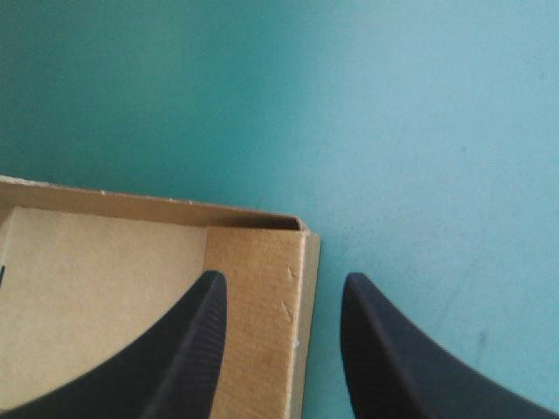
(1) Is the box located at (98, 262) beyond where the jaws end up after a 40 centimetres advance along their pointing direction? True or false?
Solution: false
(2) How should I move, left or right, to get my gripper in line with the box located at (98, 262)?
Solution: left
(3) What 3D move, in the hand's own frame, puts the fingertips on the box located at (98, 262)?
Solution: left by 15.5 centimetres; down by 11.6 centimetres; forward by 22.0 centimetres
